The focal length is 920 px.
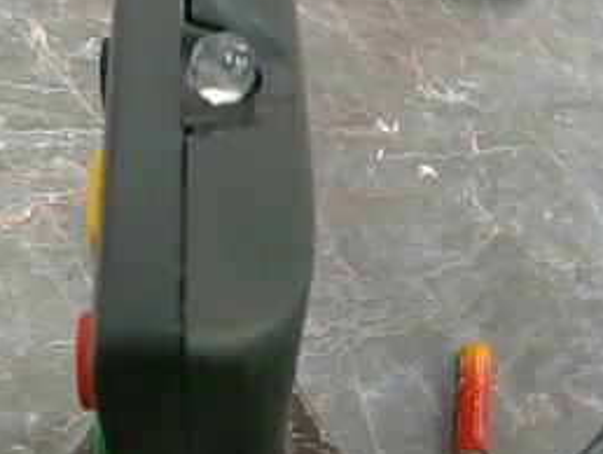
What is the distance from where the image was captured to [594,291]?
390 mm

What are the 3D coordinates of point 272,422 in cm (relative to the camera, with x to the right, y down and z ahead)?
(-0.2, 1.5, 6.8)

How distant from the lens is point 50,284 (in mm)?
248

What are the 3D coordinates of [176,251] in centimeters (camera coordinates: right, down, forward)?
(-0.8, 0.2, 6.0)

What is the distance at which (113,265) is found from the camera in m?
0.059

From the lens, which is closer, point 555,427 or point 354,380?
point 354,380

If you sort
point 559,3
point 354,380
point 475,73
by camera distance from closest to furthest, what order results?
point 354,380 → point 475,73 → point 559,3

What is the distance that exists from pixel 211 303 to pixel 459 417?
251mm

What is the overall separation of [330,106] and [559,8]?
238 mm

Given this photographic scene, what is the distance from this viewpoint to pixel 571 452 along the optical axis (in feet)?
1.057

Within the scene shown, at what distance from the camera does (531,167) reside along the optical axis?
42.4cm

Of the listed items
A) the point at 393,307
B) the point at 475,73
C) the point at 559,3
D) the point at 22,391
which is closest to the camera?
the point at 22,391

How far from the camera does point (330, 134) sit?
1.168 ft

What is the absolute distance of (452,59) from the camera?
17.45 inches

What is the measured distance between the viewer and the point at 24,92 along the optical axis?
0.285 metres

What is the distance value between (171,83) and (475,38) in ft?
1.374

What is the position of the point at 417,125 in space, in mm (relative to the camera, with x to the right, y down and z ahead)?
(48, -42, 393)

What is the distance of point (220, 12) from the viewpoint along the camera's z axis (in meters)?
0.071

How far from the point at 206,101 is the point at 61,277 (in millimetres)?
196

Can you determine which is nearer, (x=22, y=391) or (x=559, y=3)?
(x=22, y=391)

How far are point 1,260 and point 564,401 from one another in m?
0.207

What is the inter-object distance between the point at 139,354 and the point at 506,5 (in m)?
0.484

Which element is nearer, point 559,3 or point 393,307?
point 393,307
